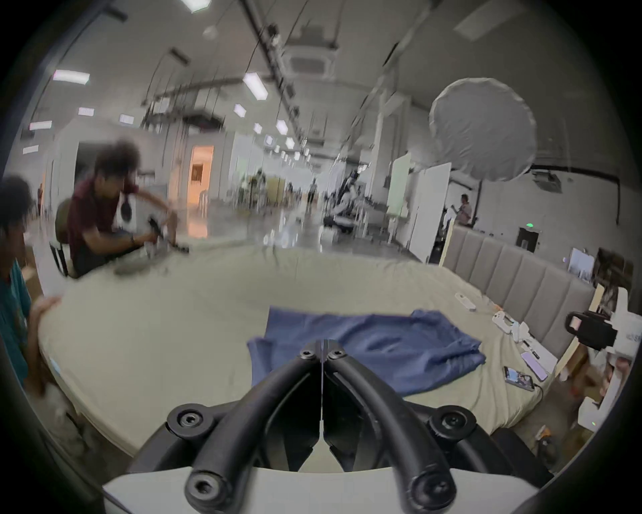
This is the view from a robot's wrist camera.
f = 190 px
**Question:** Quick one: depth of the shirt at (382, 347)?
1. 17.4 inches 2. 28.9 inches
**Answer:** 1

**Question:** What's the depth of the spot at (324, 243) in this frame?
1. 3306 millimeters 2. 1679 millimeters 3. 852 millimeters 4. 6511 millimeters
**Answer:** 1

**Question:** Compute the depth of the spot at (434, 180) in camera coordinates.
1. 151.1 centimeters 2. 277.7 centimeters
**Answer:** 2

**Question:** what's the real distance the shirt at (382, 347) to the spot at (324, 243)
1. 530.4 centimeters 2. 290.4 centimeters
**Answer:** 2

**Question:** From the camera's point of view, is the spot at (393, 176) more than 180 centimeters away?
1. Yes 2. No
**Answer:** 1

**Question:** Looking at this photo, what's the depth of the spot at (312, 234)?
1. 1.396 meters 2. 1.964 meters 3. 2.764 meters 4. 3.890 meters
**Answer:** 4

